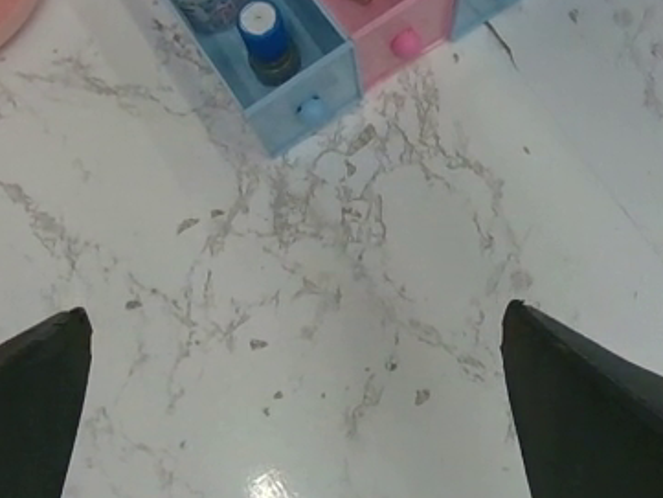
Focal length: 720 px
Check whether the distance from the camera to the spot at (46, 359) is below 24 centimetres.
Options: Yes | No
Yes
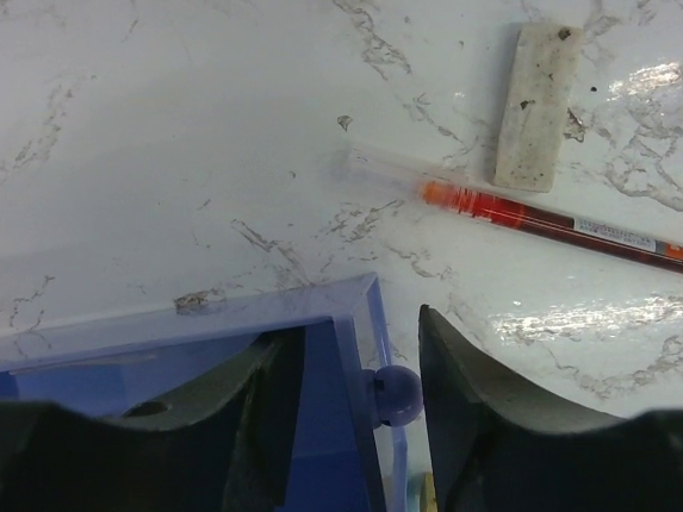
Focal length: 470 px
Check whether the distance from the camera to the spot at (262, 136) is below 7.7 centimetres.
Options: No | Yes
No
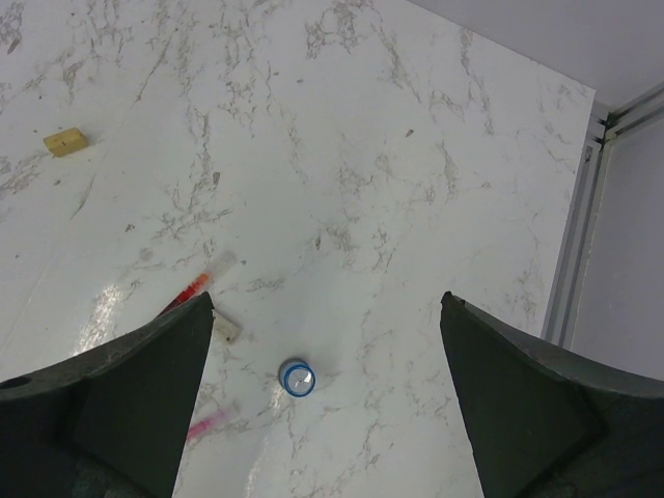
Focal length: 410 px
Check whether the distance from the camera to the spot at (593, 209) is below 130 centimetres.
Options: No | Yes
Yes
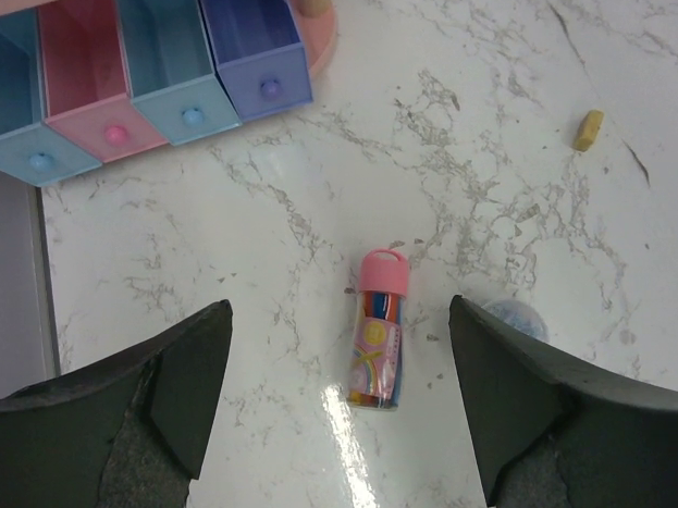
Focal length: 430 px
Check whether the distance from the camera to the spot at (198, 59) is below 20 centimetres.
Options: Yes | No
No
